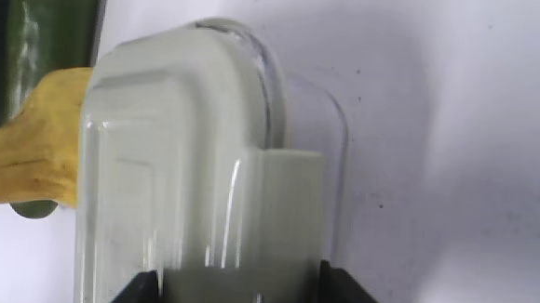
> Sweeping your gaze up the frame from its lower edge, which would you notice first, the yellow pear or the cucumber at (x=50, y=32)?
The yellow pear.
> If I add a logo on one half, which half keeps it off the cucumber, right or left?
Right.
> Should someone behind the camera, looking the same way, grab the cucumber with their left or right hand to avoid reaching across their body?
Left.
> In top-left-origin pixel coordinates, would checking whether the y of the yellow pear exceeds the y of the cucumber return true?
Yes.
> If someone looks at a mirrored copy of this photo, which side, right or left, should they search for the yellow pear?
Right.
